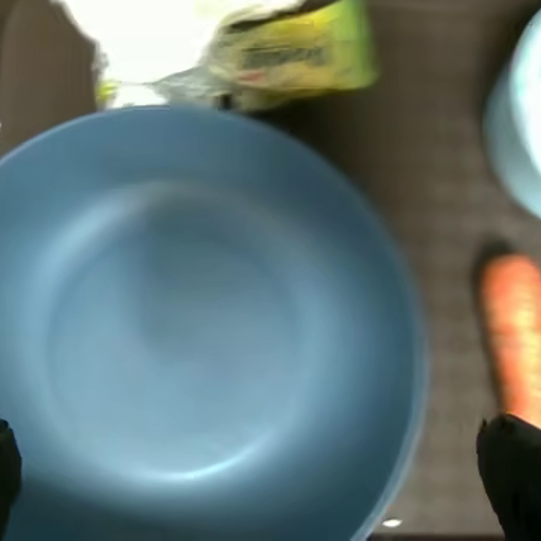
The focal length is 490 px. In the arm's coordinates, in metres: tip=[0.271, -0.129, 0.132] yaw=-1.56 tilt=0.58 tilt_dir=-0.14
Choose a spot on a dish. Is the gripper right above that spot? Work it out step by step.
Dish: pixel (161, 314)
Going straight down, the gripper lands at: (214, 377)
Error right in the image: about -0.026 m
Error up in the image: about 0.029 m
Image right, in the arm's axes = (cos(yaw), sin(yaw)) = (cos(-1.56), sin(-1.56)) = (0.011, -1.000)
Image up, in the arm's axes = (-sin(yaw), cos(yaw)) = (1.000, 0.011)
Move = error right * image right + error up * image up = -0.026 * (0.011, -1.000) + 0.029 * (1.000, 0.011) = (0.029, 0.026) m
New position = tip + move = (0.271, -0.129) + (0.029, 0.026) = (0.300, -0.103) m
Length of the move = sqrt(0.029^2 + 0.026^2) = 0.039 m
Lined up (within 0.02 m)? 0.039 >= 0.02, so no
